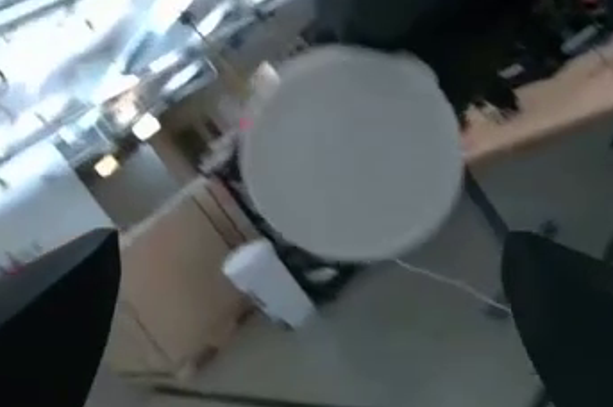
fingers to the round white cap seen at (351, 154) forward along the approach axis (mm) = 12
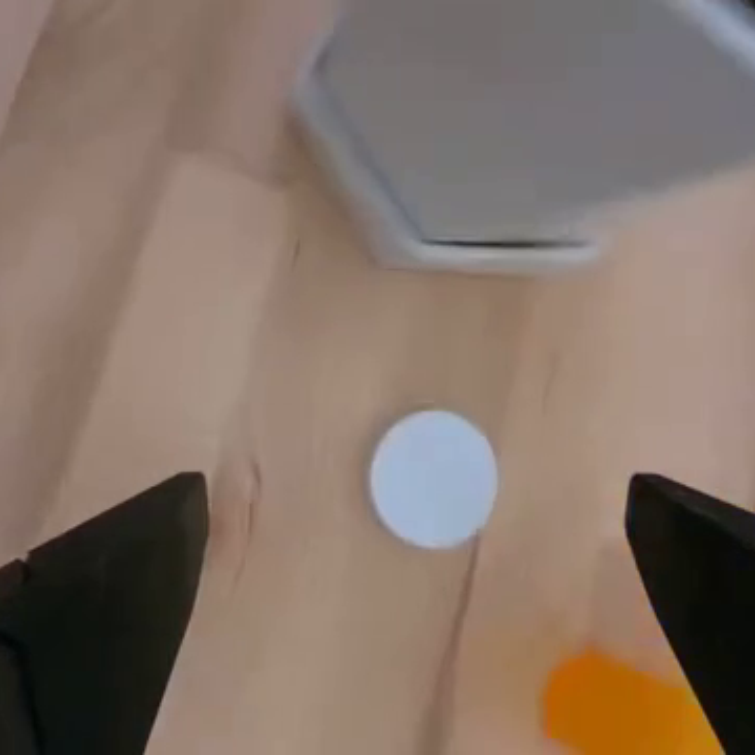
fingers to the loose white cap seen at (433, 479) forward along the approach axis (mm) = 108
